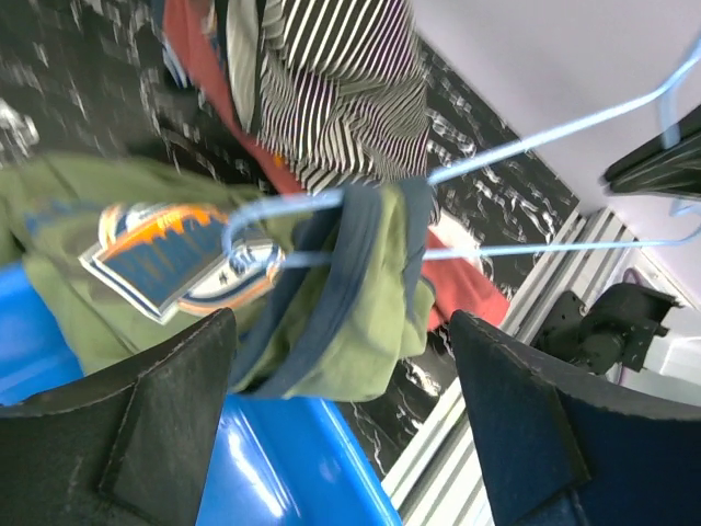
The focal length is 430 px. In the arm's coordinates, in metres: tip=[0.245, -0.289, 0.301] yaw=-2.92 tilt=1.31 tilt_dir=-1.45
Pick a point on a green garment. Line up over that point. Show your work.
Green garment: at (127, 267)
Where the gripper would land: (276, 375)
Gap right in the image ≈ -0.095 m
Gap up in the image ≈ 0.068 m
Image right, in the arm's axes = (cos(yaw), sin(yaw)) = (cos(-2.92), sin(-2.92)) = (-0.976, -0.220)
Image up, in the arm's axes = (-sin(yaw), cos(yaw)) = (0.220, -0.976)
Move = gap right × image right + gap up × image up = -0.095 × (-0.976, -0.220) + 0.068 × (0.220, -0.976) = (0.108, -0.045) m
Goal = tip + move = (0.245, -0.289) + (0.108, -0.045) = (0.353, -0.334) m
Length of the move = √(0.108² + (-0.045)²) = 0.117 m
Already lined up (within 0.02 m)? 0.117 ≥ 0.02, so no
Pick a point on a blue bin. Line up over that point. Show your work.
Blue bin: at (288, 465)
Where the gripper would land: (276, 375)
Gap right in the image ≈ 0.050 m
Gap up in the image ≈ -0.048 m
Image right, in the arm's axes = (cos(yaw), sin(yaw)) = (cos(-2.92), sin(-2.92)) = (-0.976, -0.220)
Image up, in the arm's axes = (-sin(yaw), cos(yaw)) = (0.220, -0.976)
Move = gap right × image right + gap up × image up = 0.050 × (-0.976, -0.220) + (-0.048) × (0.220, -0.976) = (-0.059, 0.036) m
Goal = tip + move = (0.245, -0.289) + (-0.059, 0.036) = (0.186, -0.253) m
Length of the move = √((-0.059)² + 0.036²) = 0.069 m
Already lined up (within 0.02 m)? 0.069 ≥ 0.02, so no
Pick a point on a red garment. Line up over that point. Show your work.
Red garment: at (463, 289)
Where the gripper would land: (276, 375)
Gap right in the image ≈ 0.224 m
Gap up in the image ≈ 0.130 m
Image right, in the arm's axes = (cos(yaw), sin(yaw)) = (cos(-2.92), sin(-2.92)) = (-0.976, -0.220)
Image up, in the arm's axes = (-sin(yaw), cos(yaw)) = (0.220, -0.976)
Move = gap right × image right + gap up × image up = 0.224 × (-0.976, -0.220) + 0.130 × (0.220, -0.976) = (-0.190, -0.176) m
Goal = tip + move = (0.245, -0.289) + (-0.190, -0.176) = (0.055, -0.465) m
Length of the move = √((-0.190)² + (-0.176)²) = 0.259 m
Already lined up (within 0.02 m)? 0.259 ≥ 0.02, so no
